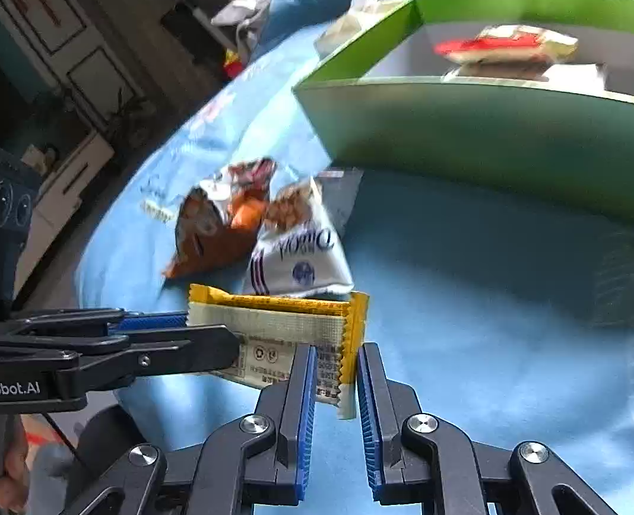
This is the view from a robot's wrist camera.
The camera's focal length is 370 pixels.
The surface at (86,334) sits 16.1 centimetres from the camera.
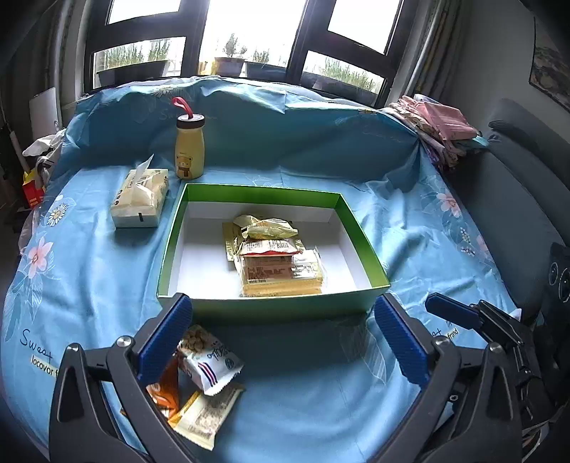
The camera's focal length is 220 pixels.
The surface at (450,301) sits 14.0 centimetres from the camera.
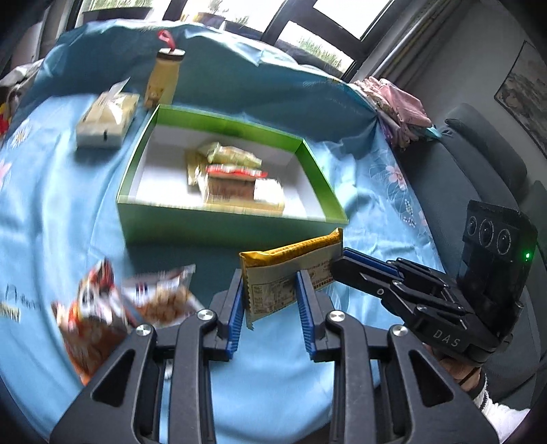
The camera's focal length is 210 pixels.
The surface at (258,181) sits 27.7 centimetres from the camera.
